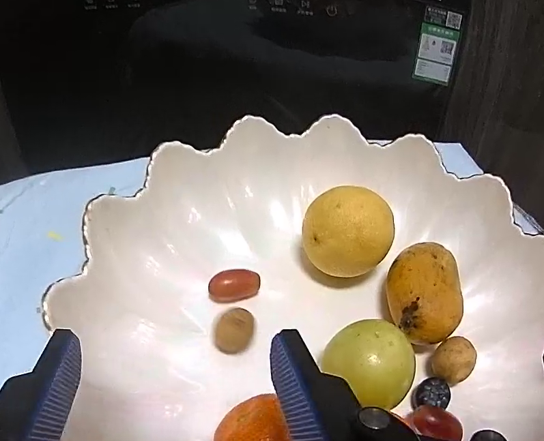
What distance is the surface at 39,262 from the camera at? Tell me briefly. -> Looks like 250 millimeters.
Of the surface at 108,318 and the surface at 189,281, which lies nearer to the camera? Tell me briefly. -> The surface at 108,318 is nearer the lens.
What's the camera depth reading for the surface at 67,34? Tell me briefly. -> Somewhere near 431 millimeters.
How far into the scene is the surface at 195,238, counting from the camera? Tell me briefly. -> Somewhere near 247 millimeters.
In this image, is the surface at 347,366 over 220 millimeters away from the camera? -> No.
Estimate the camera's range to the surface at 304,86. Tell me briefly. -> I'd estimate 458 millimeters.
